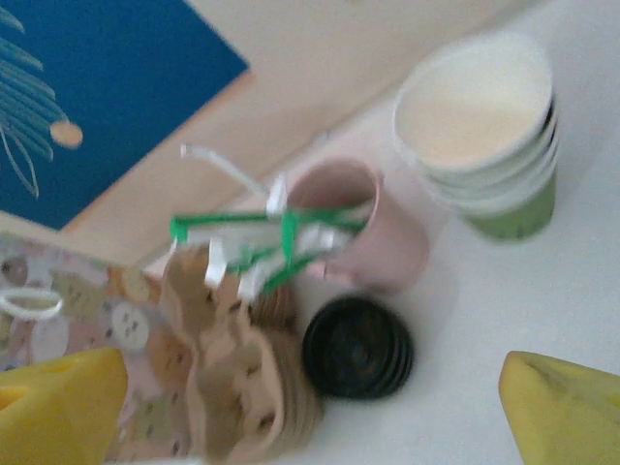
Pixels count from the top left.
(1) Which vertical line of a 3x3 composition grid lies closer to the takeout coffee cup: left or right?
Solution: right
(2) If someone at the camera is told to take the leftmost of the two, which do they pick, the takeout coffee cup or the black lid?
Solution: the black lid
(3) Using a camera frame where z increases straight out from the lens, is the z value of the black lid larger than that of the takeout coffee cup?
Solution: yes
(4) Suppose the gripper picks items starting from the bottom of the frame and working up. Which of the black lid or the takeout coffee cup does it pick second?
Solution: the takeout coffee cup
